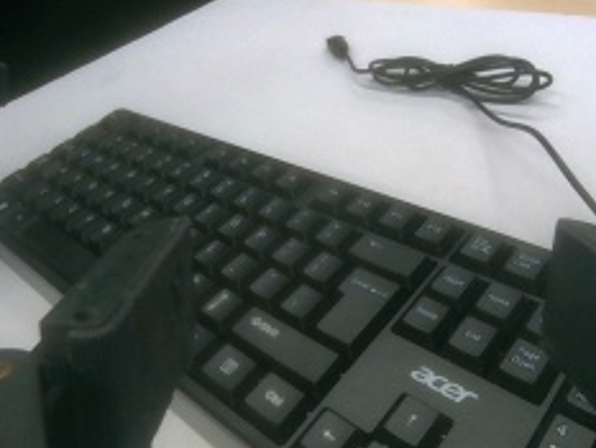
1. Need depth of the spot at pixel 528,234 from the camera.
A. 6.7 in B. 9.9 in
B
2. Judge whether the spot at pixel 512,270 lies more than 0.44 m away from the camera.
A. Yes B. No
B
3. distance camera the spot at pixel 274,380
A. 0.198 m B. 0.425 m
A
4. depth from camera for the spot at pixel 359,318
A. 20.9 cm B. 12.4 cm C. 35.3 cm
A
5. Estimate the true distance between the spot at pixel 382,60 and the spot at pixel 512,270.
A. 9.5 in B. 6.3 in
A
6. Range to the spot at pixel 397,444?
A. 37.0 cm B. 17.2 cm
B
